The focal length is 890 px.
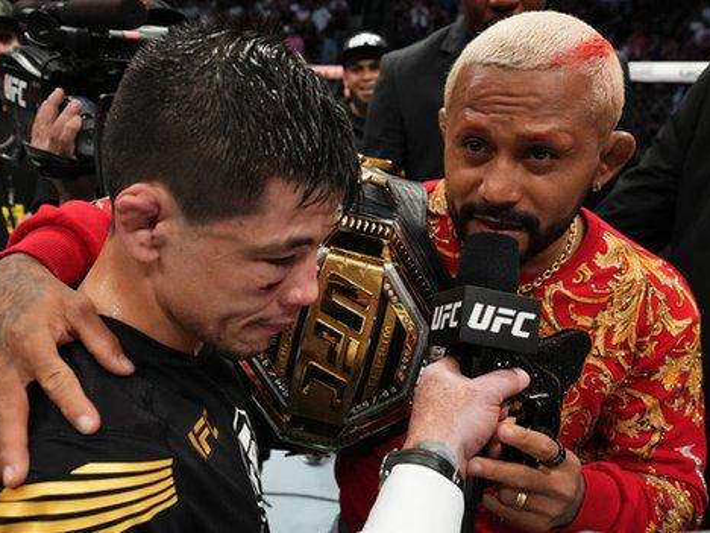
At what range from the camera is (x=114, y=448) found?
0.72m

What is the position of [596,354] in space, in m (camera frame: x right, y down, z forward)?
(0.28, 0.10, 1.03)

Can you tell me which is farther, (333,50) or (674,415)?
(333,50)

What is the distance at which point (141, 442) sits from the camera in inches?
29.1

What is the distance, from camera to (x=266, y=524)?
913 mm

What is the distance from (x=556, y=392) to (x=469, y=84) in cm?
36

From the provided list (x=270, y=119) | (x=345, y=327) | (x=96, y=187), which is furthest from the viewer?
(x=96, y=187)

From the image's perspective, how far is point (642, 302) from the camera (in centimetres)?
105

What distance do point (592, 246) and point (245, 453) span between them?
500 millimetres

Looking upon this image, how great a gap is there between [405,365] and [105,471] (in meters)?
0.38

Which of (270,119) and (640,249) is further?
(640,249)

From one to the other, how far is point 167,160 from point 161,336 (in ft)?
0.55

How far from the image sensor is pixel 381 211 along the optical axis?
1004 millimetres

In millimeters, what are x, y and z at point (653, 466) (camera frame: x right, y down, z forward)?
(343, 231, 1036)

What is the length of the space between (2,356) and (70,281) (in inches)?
6.6

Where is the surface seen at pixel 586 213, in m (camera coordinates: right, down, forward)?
(0.29, -0.07, 1.14)

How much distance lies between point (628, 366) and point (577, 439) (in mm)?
107

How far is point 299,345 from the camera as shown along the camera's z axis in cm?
96

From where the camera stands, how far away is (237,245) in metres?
0.79

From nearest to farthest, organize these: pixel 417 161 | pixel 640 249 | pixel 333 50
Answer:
pixel 640 249
pixel 417 161
pixel 333 50

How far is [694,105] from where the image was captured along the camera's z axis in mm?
1525

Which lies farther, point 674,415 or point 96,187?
point 96,187

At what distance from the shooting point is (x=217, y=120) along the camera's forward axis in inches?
30.3
